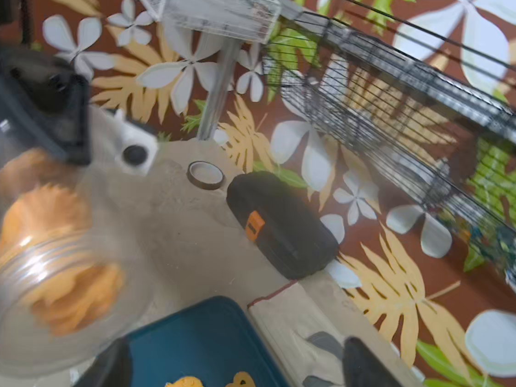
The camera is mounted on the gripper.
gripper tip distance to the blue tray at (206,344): 15.4 in
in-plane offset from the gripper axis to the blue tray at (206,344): 1.8 in left; 12.2 in down
